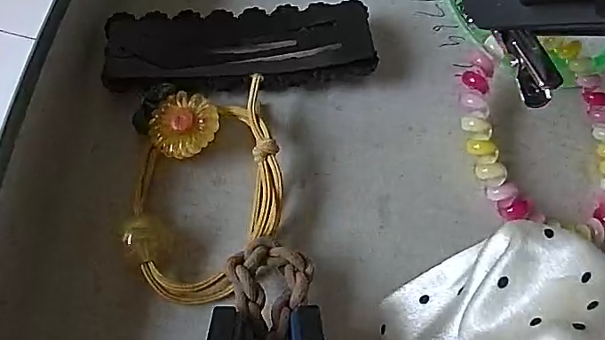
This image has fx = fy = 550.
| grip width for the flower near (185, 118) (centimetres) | 1.9 |
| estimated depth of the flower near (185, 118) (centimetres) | 14.4 |
